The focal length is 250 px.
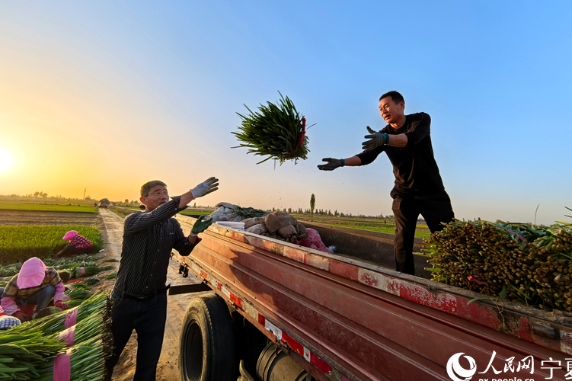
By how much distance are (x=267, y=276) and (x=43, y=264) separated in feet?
13.9

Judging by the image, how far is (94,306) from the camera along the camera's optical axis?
2488 millimetres

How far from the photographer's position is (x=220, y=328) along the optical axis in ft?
8.11

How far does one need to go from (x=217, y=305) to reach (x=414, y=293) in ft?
7.11

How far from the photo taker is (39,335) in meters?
1.85

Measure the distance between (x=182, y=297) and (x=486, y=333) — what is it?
5.92 metres

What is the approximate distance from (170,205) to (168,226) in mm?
638

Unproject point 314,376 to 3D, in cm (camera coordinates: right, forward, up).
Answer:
(18, 149, -113)

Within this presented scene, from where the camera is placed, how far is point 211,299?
8.87 ft

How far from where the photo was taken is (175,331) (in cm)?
403

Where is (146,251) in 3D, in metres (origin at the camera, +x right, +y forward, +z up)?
(-1.42, 2.53, -0.62)

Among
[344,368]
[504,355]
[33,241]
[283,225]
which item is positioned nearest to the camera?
[504,355]

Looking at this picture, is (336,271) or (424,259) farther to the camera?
(424,259)

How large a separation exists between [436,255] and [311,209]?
30.3 metres

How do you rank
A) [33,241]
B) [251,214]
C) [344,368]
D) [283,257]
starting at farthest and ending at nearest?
1. [33,241]
2. [251,214]
3. [283,257]
4. [344,368]

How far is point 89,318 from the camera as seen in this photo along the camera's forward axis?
2.24 meters

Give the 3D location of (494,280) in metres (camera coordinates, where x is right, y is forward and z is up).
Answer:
(0.88, 1.02, -0.38)

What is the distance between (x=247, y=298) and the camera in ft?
7.30

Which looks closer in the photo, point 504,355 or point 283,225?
point 504,355

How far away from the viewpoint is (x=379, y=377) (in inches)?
46.1

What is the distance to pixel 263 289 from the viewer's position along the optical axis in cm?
207

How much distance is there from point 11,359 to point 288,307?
1663mm
